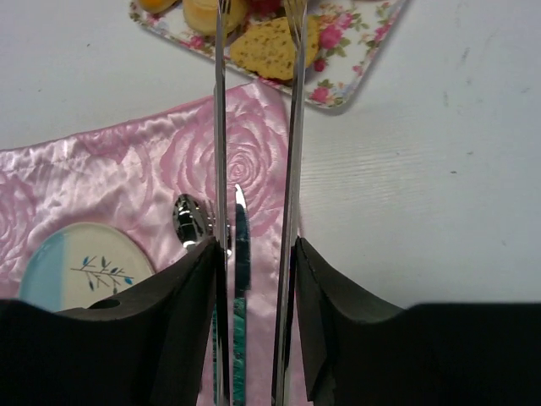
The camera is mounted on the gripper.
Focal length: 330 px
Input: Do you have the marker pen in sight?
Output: No.
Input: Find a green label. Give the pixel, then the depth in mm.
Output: I can't answer that: there isn't a green label in the photo.
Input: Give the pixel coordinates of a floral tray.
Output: <360, 68>
